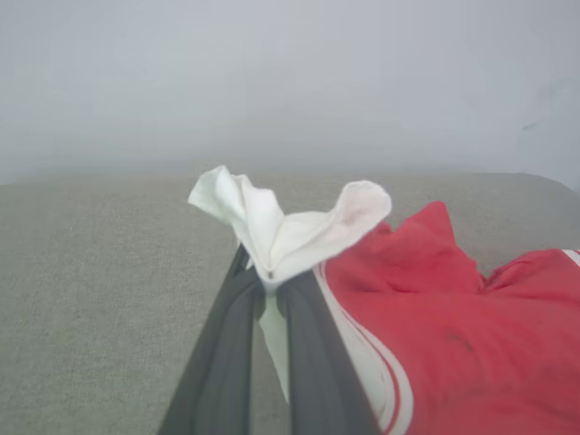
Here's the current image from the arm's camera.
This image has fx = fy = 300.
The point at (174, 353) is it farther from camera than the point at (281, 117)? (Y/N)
N
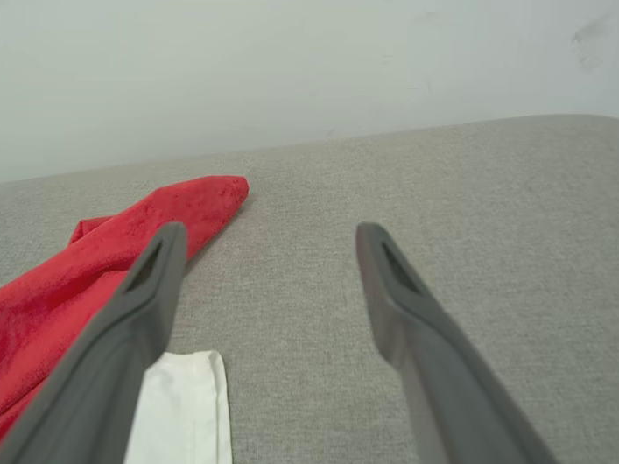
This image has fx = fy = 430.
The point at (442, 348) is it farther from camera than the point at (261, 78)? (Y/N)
N
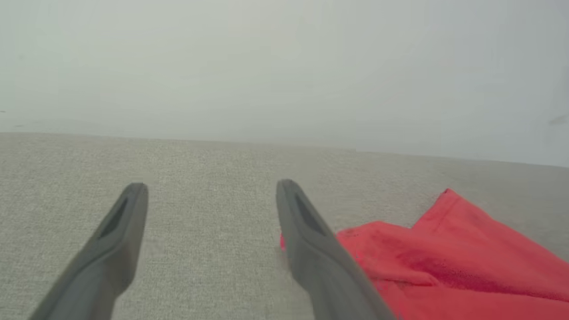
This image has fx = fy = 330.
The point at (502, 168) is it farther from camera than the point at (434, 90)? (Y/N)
N
